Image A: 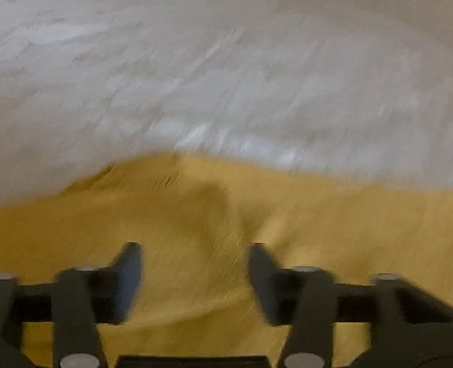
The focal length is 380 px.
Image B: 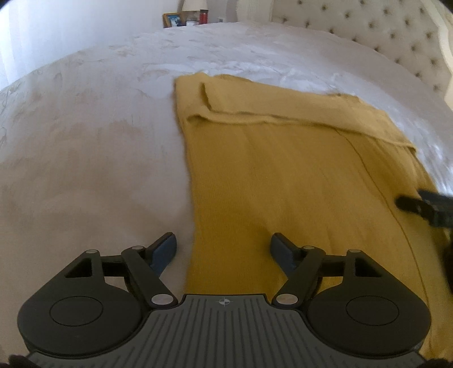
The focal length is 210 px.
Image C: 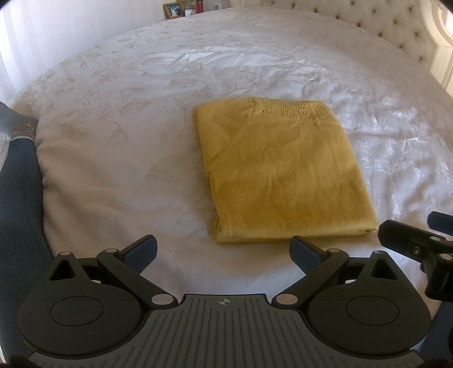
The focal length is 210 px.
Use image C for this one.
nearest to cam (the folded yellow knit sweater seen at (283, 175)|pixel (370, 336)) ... pixel (370, 336)
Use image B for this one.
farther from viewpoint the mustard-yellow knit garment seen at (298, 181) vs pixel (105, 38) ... pixel (105, 38)
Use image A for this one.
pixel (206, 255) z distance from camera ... 0.184 meters
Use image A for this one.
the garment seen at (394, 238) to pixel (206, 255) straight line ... 0.104 meters
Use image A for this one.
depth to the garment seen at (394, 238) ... 0.195 meters
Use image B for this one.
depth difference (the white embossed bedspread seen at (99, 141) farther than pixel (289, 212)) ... 0.038 meters
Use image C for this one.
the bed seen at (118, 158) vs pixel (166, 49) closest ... the bed seen at (118, 158)
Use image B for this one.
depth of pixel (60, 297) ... 0.052 meters
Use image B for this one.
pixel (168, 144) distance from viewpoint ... 0.199 meters
